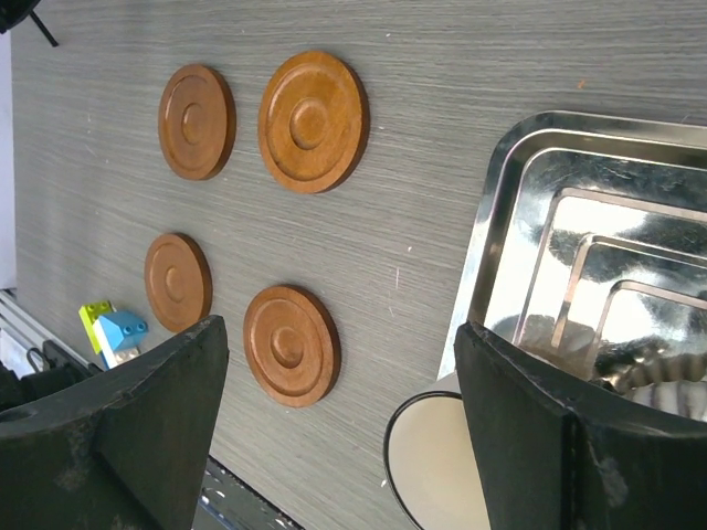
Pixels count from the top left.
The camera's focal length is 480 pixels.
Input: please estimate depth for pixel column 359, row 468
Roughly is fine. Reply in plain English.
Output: Around 402 millimetres.
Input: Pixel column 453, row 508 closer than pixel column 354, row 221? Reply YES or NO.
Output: YES
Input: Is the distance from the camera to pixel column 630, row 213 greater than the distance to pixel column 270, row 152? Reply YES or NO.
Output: NO
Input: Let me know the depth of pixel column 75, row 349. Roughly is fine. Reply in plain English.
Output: Its depth is about 700 millimetres.
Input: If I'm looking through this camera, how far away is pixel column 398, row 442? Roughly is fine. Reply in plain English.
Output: 259 millimetres, roughly.
